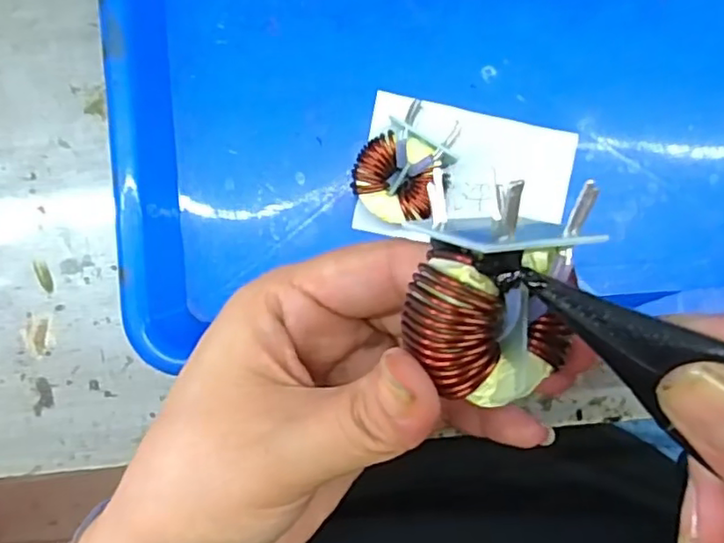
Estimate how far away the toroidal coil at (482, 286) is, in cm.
13.0
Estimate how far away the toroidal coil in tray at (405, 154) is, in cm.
27.3
